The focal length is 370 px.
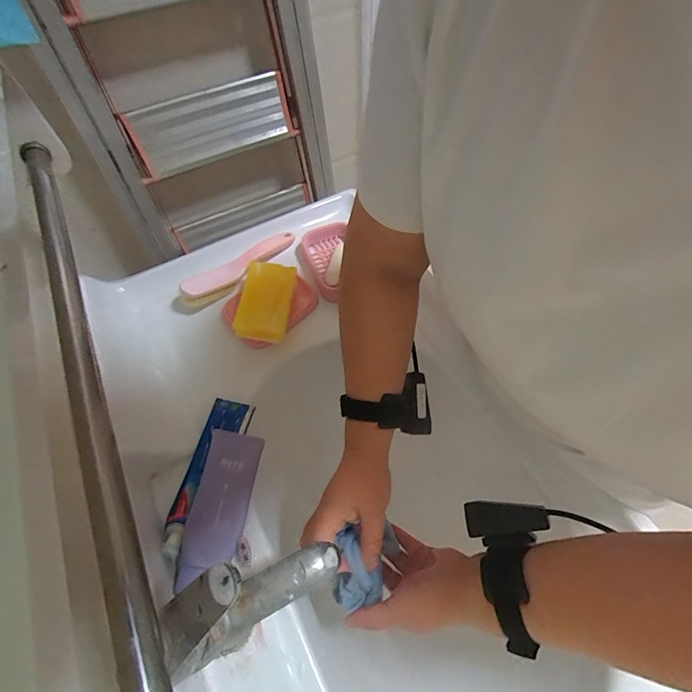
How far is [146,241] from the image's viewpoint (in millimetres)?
881

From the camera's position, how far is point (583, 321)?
199mm

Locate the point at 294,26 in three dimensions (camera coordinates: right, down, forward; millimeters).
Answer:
(-90, -553, 634)

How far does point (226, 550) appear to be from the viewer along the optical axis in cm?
36.9

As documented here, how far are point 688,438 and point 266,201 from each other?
0.90 meters

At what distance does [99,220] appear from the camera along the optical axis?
2.505 ft

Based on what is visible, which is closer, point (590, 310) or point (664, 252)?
point (664, 252)

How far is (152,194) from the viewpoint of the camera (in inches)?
29.56

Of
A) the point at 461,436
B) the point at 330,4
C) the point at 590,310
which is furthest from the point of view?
the point at 330,4

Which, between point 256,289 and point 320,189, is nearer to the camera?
point 256,289

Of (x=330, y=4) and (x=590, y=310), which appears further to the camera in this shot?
(x=330, y=4)

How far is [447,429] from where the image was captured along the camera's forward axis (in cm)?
44.6

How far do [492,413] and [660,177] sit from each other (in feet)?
1.08

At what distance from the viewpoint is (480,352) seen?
27.4cm

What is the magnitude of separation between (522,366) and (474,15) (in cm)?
19.0

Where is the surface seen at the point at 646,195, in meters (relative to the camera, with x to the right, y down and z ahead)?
(0.126, -0.063, 0.154)

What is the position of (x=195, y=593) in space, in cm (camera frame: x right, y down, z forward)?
(-8.6, 14.0, 20.8)

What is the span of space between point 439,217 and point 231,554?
369 mm

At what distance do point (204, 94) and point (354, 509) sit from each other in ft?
2.44

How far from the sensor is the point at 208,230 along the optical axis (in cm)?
86.1

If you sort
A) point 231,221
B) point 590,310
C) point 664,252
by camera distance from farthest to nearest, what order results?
point 231,221, point 590,310, point 664,252

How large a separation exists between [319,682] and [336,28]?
3.244 ft

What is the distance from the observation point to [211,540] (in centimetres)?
36.6
